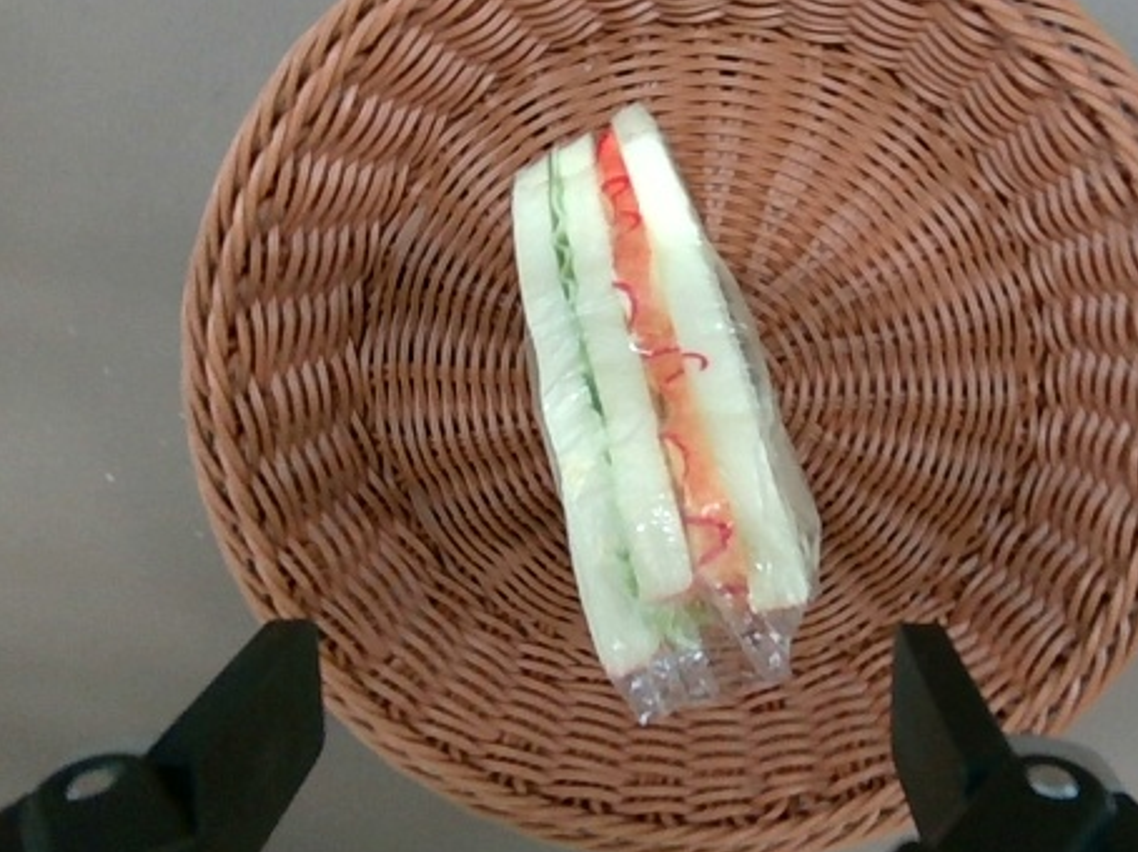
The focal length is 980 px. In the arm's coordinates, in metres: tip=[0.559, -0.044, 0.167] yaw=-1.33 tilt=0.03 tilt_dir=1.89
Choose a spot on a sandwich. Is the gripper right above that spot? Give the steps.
Sandwich: at (657, 417)
Going straight down, the gripper lands at: (634, 531)
Gap right in the picture: about 0.005 m
Gap up in the picture: about 0.020 m
Picture right, in the arm's axes = (cos(yaw), sin(yaw)) = (cos(-1.33), sin(-1.33)) = (0.238, -0.971)
Picture up, in the arm's axes = (-sin(yaw), cos(yaw)) = (0.971, 0.238)
Move = gap right * picture right + gap up * picture up = 0.005 * (0.238, -0.971) + 0.020 * (0.971, 0.238) = (0.021, 0.000) m
New position = tip + move = (0.559, -0.044) + (0.021, 0.000) = (0.580, -0.044) m
Distance to move = sqrt(0.021^2 + 0.000^2) = 0.021 m
Lined up (within 0.02 m)? 0.021 >= 0.02, so no
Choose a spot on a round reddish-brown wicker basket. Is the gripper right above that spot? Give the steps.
Round reddish-brown wicker basket: at (1006, 214)
Going straight down, the gripper lands at: (634, 531)
Gap right in the picture: about 0.111 m
Gap up in the picture: about 0.061 m
Picture right, in the arm's axes = (cos(yaw), sin(yaw)) = (cos(-1.33), sin(-1.33)) = (0.238, -0.971)
Picture up, in the arm's axes = (-sin(yaw), cos(yaw)) = (0.971, 0.238)
Move = gap right * picture right + gap up * picture up = 0.111 * (0.238, -0.971) + 0.061 * (0.971, 0.238) = (0.086, -0.093) m
New position = tip + move = (0.559, -0.044) + (0.086, -0.093) = (0.645, -0.137) m
Distance to move = sqrt(0.086^2 + (-0.093)^2) = 0.127 m
Lined up (within 0.02 m)? 0.127 >= 0.02, so no
